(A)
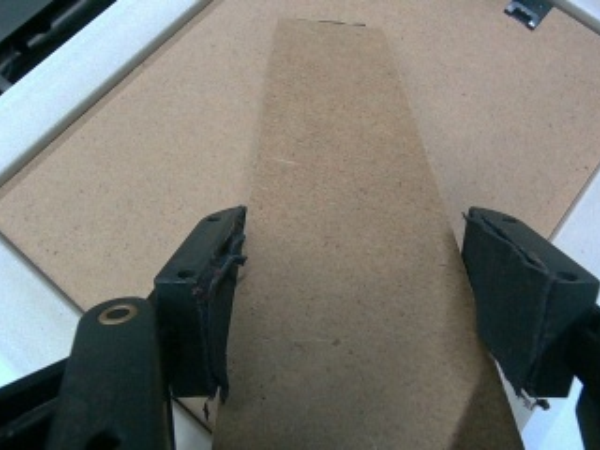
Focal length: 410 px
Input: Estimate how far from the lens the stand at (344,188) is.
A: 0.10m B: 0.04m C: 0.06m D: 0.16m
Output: A: 0.10m
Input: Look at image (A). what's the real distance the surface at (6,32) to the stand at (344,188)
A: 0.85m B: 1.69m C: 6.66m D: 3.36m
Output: B: 1.69m
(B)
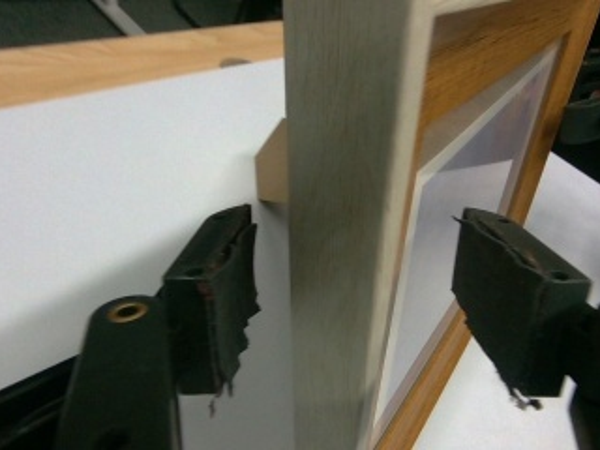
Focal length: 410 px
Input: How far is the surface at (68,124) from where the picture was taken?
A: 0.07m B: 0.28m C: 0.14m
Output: B: 0.28m
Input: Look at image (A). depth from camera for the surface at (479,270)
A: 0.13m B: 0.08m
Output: B: 0.08m
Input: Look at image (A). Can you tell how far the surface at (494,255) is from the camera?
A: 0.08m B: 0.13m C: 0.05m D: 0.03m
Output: A: 0.08m
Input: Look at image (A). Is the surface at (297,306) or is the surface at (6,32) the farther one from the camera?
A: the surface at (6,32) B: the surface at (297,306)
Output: A: the surface at (6,32)
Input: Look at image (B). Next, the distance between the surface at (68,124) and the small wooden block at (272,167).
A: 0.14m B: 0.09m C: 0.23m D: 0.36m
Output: A: 0.14m
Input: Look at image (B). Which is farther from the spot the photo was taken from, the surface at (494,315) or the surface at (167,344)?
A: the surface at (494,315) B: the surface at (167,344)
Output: A: the surface at (494,315)
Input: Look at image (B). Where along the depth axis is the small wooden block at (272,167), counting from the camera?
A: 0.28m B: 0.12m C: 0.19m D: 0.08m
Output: A: 0.28m
